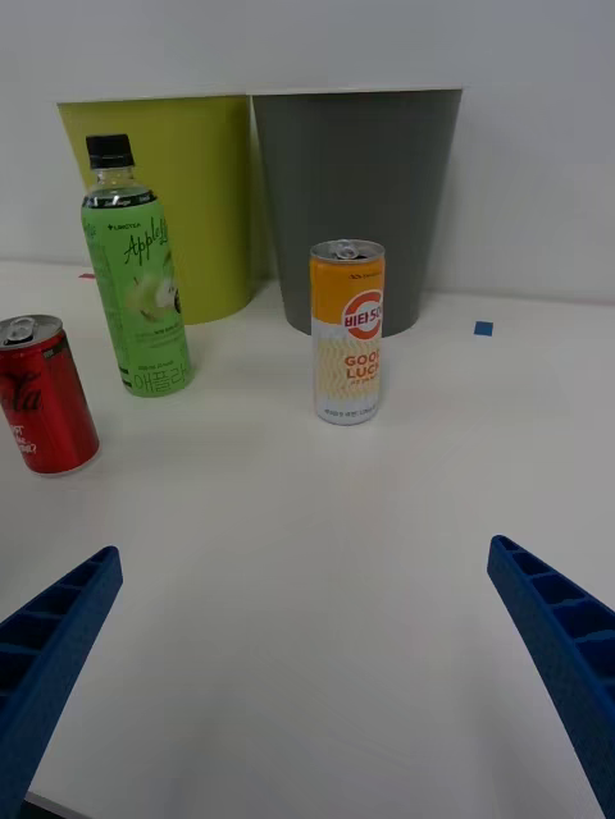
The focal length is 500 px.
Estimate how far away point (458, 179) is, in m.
0.578
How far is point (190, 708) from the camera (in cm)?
22.3
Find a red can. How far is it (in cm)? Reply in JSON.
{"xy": [45, 394], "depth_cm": 32.7}
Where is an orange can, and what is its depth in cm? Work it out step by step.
Pixel: (347, 333)
Edges: (347, 241), (347, 424)
Size in pixels = 424 − 241 = 183 px
True size ≈ 13.8 cm
Distance = focal length × true size ÷ size in pixels = 500 × 13.8 ÷ 183 = 37.7 cm
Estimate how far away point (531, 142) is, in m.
0.536
